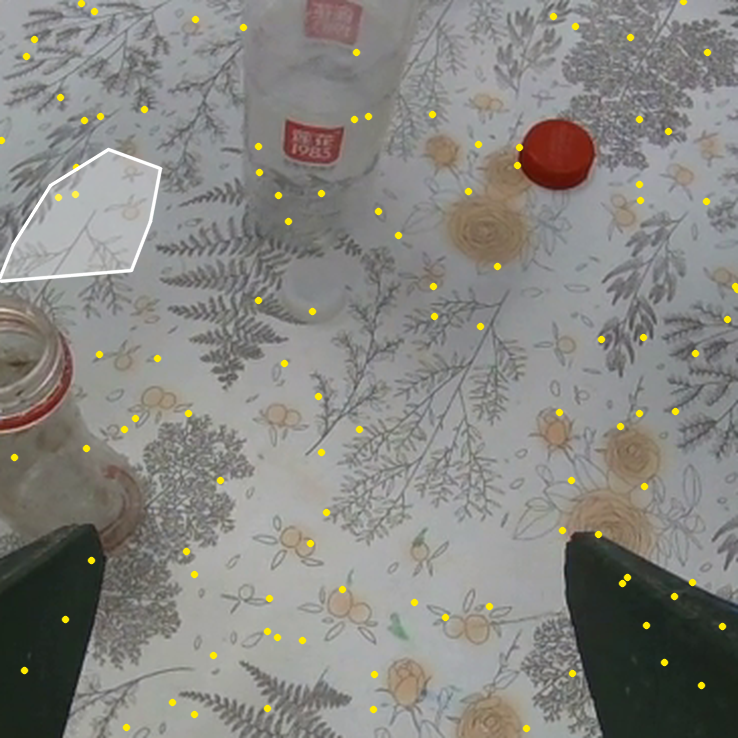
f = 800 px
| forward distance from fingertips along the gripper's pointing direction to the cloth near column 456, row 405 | 183 millimeters |
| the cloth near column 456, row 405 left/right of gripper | Right |
